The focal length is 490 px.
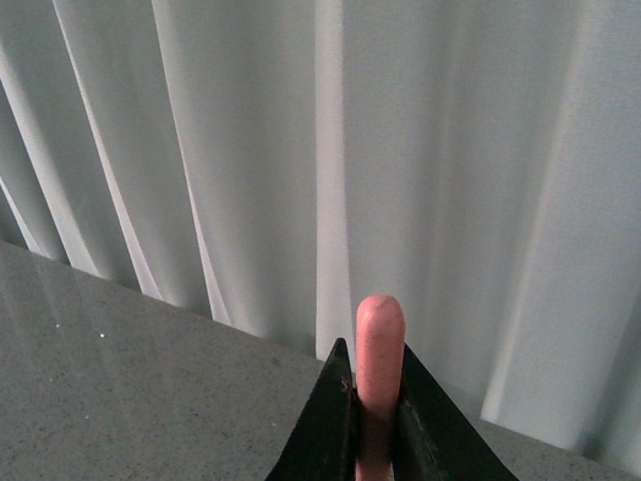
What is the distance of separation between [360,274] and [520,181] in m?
0.166

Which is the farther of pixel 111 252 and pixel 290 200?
pixel 111 252

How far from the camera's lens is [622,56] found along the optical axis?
0.277 metres

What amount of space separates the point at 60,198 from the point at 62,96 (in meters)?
0.164

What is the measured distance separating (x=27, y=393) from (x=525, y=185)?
1.830 ft

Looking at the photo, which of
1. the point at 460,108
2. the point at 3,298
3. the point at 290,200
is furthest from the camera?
the point at 3,298

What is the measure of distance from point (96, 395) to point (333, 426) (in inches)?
21.49

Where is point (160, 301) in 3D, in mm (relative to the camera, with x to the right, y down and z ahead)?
(-223, 86, 677)

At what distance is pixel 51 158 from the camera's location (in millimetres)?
640

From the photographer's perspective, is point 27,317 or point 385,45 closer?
point 385,45

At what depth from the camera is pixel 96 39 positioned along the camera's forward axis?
48.9 centimetres

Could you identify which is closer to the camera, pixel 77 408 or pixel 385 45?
pixel 385 45

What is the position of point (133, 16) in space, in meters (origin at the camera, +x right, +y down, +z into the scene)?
(-0.180, -0.217, 0.467)

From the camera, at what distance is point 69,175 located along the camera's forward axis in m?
0.648

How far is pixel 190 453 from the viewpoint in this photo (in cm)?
46.7

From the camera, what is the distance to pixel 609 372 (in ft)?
1.354

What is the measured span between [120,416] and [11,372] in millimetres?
171

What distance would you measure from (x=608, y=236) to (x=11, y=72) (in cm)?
65.3

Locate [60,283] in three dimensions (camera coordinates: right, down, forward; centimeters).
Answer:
(-39.3, 6.5, 72.8)

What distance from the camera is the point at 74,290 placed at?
71.0cm

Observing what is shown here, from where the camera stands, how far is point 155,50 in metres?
0.481

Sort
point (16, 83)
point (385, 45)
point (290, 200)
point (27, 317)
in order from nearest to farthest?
point (385, 45) → point (290, 200) → point (16, 83) → point (27, 317)

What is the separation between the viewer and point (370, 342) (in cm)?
8.0
